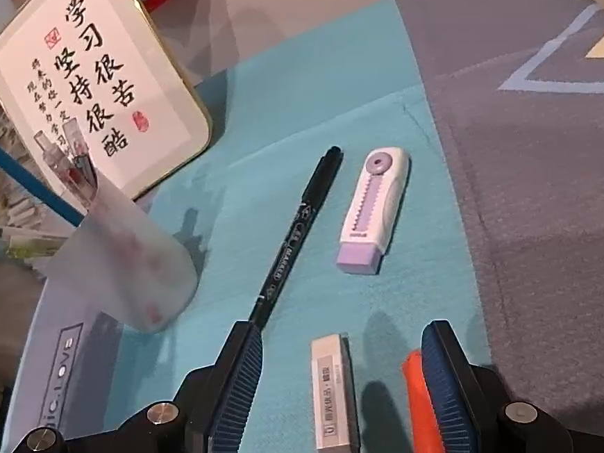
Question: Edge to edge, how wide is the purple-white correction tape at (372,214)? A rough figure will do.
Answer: 3 cm

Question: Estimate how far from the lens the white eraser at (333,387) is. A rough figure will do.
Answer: 18 cm

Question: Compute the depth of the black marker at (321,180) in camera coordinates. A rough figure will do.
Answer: 27 cm

